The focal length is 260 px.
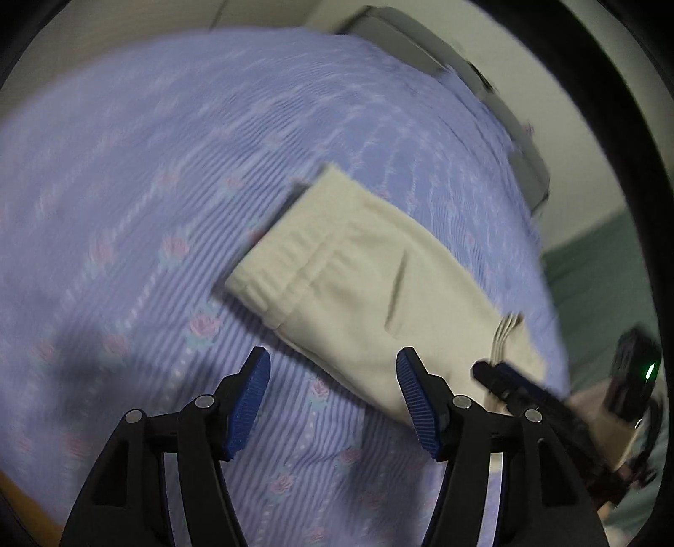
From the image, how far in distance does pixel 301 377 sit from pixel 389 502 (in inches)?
5.83

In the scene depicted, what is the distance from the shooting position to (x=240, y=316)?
15.8 cm

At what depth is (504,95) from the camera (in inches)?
43.67

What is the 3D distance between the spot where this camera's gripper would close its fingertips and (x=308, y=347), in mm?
32

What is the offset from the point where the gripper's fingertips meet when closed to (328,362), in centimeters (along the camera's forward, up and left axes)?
(3.1, -1.4, 0.2)

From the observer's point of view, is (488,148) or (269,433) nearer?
(269,433)

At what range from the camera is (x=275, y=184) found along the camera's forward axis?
0.686 ft

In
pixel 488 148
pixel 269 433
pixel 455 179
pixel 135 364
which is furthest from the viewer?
pixel 488 148

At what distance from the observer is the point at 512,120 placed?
3.612ft

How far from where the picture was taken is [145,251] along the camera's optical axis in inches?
5.27

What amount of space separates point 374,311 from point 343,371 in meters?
0.05

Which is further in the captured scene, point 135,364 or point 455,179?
point 455,179

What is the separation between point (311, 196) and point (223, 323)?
110 millimetres

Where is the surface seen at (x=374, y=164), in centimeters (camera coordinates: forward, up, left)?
(31.7, 16.3, -5.5)

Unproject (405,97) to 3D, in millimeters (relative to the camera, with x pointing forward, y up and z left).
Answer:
(649, 608, -236)

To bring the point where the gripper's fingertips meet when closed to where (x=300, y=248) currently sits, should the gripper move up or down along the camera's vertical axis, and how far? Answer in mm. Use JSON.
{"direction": "up", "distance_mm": 59}

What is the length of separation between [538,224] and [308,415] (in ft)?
8.00

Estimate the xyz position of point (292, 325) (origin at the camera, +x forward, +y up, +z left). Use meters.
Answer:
(0.152, -0.024, 0.024)

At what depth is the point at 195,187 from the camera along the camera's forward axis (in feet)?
0.55

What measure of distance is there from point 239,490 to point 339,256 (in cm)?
17.4

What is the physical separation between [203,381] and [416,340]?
0.17m

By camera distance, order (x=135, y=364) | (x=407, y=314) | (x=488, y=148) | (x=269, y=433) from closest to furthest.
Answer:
(x=135, y=364)
(x=269, y=433)
(x=407, y=314)
(x=488, y=148)

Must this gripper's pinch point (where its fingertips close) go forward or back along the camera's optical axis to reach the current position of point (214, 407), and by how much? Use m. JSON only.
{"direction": "back", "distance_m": 0.064}

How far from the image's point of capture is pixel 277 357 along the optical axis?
6.52 inches

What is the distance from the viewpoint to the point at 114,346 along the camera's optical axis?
0.11 m

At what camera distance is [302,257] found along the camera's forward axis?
0.16 meters

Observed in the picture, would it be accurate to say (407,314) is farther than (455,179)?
No
